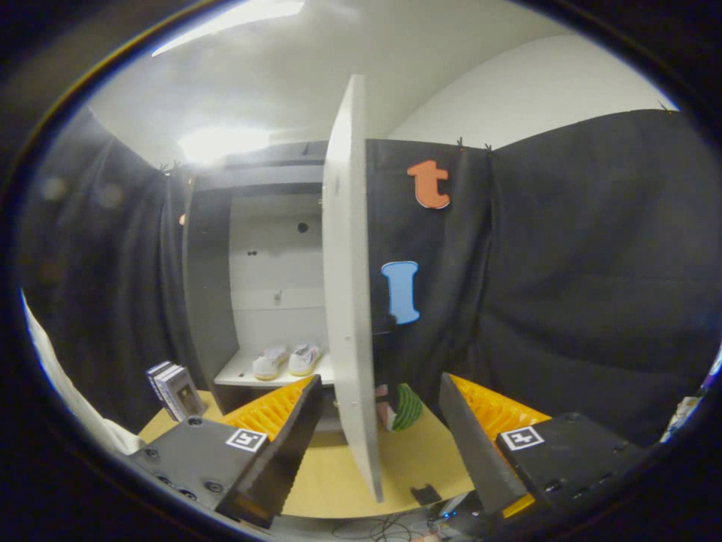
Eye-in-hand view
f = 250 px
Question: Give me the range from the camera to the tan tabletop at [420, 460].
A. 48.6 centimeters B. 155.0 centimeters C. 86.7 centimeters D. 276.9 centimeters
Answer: A.

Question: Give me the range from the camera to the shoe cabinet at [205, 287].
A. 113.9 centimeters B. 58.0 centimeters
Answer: B.

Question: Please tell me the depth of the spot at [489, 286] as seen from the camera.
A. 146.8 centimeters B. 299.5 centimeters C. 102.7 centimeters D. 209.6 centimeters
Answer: C.

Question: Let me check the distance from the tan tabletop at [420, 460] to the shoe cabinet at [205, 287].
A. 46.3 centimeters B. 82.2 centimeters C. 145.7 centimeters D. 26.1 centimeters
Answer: B.

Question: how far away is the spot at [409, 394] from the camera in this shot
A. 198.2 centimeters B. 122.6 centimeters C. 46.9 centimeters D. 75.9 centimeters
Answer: D.

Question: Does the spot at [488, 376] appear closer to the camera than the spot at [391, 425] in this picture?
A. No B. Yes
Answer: A.

